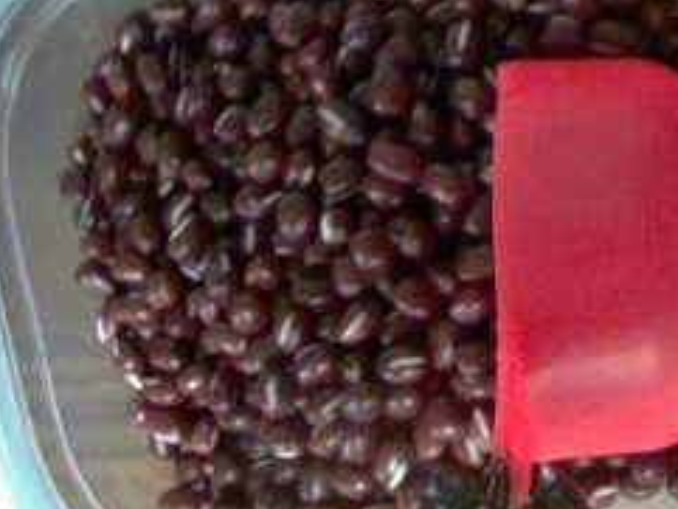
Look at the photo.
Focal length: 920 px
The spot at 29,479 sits 163 millimeters from the camera.
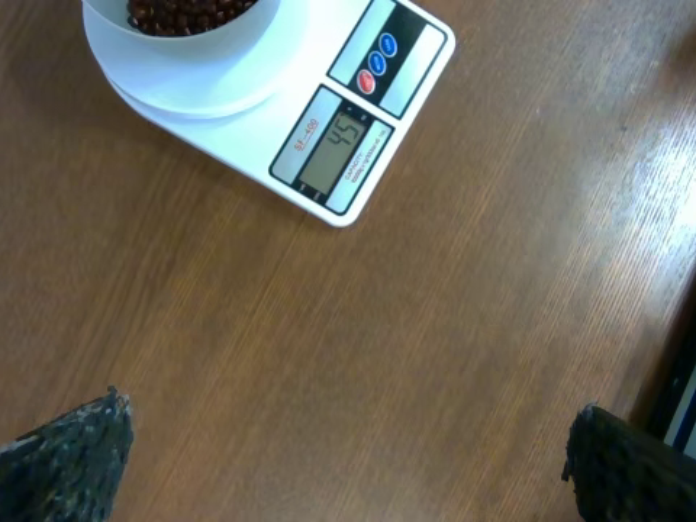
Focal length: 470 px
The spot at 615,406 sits 297 millimeters from the camera.
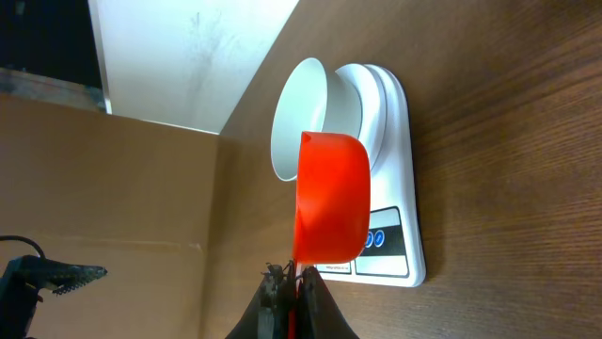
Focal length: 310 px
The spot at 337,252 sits 95 millimeters from the camera.
